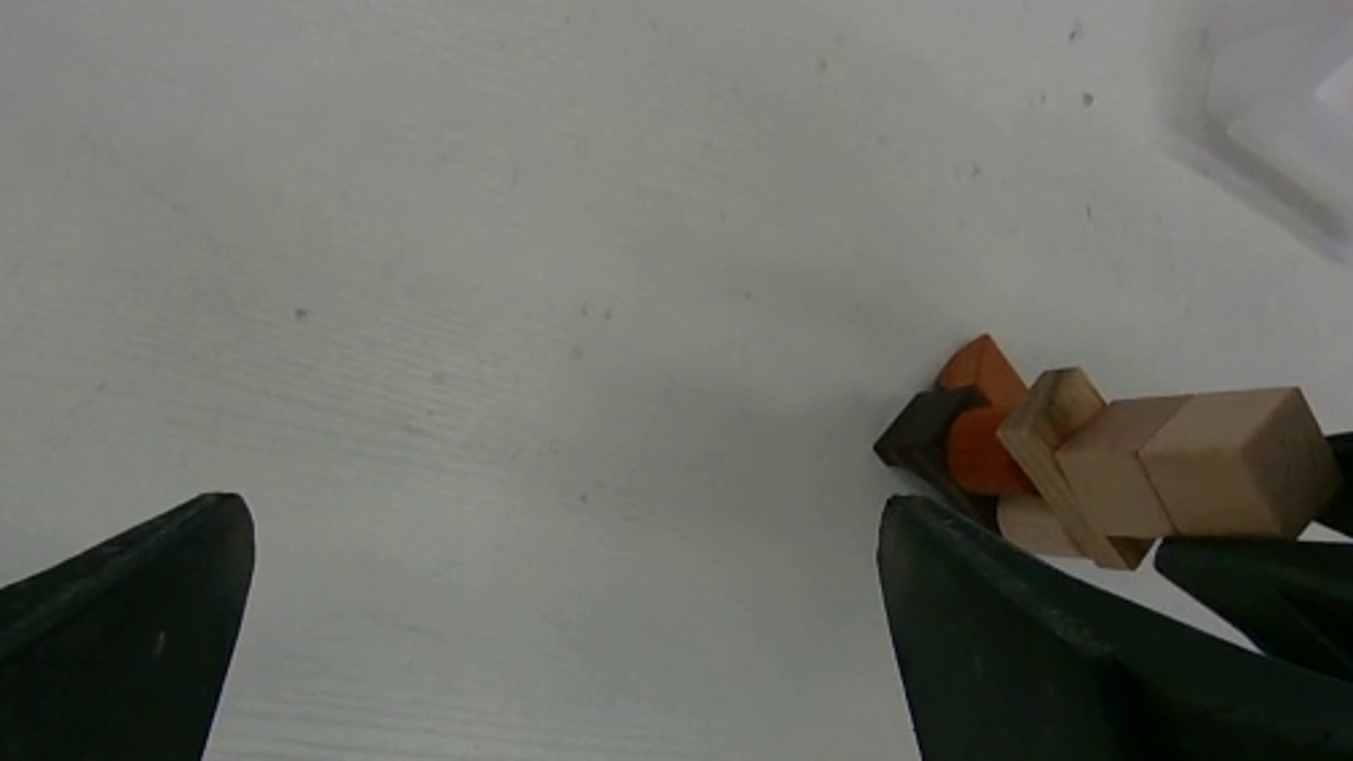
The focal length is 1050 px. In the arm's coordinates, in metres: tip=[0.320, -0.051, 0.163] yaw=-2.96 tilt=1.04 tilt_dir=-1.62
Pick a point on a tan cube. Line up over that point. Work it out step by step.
Tan cube: pixel (1241, 464)
Spot straight below the gripper: (366, 561)
Error right in the picture ≈ 0.198 m
Error up in the picture ≈ 0.024 m
Picture right, in the arm's axes = (cos(yaw), sin(yaw)) = (cos(-2.96), sin(-2.96)) = (-0.984, -0.181)
Picture up, in the arm's axes = (-sin(yaw), cos(yaw)) = (0.181, -0.984)
Move = error right × picture right + error up × picture up = 0.198 × (-0.984, -0.181) + 0.024 × (0.181, -0.984) = (-0.190, -0.059) m
Goal = tip + move = (0.320, -0.051) + (-0.190, -0.059) = (0.130, -0.110) m
Length of the move = √((-0.190)² + (-0.059)²) = 0.199 m
Lined up already (within 0.02 m)? 0.199 ≥ 0.02, so no
